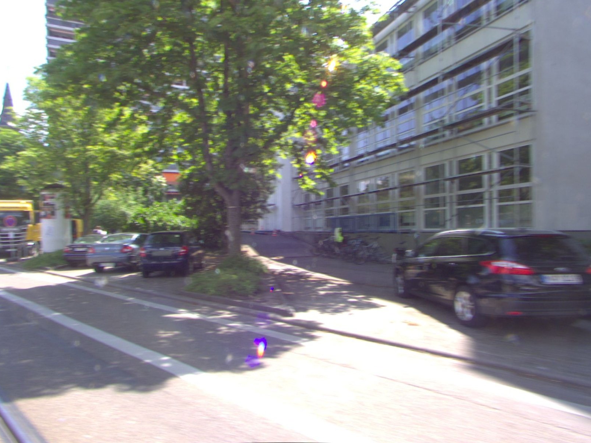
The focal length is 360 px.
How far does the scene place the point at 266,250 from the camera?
2091 cm

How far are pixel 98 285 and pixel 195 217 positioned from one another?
28.6 feet

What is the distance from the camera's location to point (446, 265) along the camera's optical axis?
6486 millimetres

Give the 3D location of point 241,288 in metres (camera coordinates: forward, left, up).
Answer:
(7.97, 1.19, -1.42)

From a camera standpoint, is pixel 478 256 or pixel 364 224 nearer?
pixel 478 256

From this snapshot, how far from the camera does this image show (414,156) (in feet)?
56.7

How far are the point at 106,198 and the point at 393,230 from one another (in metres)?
17.7

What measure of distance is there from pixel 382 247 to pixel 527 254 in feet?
34.5

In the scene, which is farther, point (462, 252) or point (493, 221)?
point (493, 221)

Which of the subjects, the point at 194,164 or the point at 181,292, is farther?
the point at 194,164

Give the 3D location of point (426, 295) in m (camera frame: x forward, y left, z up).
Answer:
(7.10, -2.54, -1.39)

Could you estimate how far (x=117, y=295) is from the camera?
28.7 feet

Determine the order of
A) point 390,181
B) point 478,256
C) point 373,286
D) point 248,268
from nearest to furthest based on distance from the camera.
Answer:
point 478,256 < point 373,286 < point 248,268 < point 390,181

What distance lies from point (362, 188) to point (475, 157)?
8287mm

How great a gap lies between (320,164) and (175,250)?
5.76m

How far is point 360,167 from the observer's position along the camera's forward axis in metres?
21.3

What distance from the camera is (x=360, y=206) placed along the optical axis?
21.6 metres

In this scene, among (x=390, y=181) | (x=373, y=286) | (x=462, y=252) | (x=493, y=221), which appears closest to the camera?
(x=462, y=252)

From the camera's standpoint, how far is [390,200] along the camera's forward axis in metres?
19.0

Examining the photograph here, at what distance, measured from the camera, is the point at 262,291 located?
8.50 meters

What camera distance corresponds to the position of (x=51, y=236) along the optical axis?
69.8 feet

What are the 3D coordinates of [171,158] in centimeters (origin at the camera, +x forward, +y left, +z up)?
(1398, 481, 236)

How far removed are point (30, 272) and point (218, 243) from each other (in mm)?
9047
